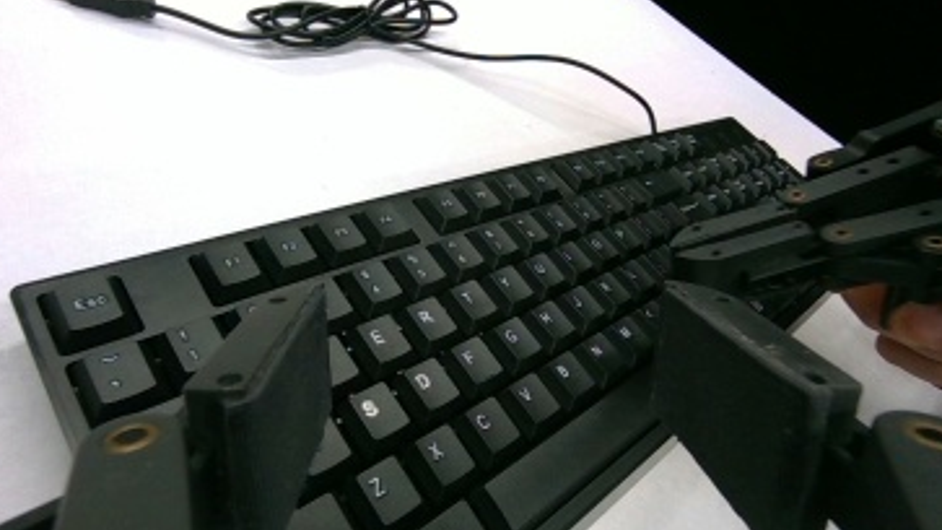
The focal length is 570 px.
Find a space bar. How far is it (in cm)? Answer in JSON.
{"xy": [520, 497], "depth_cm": 15.4}
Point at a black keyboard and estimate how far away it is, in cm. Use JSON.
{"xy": [491, 274], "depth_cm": 20.3}
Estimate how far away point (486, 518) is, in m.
0.15
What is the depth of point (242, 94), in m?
0.25
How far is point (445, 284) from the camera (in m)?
0.19
